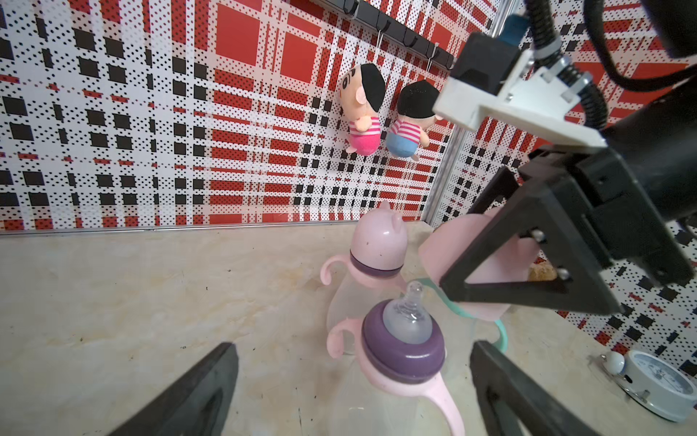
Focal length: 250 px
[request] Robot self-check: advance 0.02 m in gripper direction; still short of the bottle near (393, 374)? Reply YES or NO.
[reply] YES
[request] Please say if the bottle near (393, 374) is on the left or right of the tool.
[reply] Right!
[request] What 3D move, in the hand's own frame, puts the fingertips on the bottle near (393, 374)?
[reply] 0.029 m to the right, 0.085 m down, 0.045 m forward
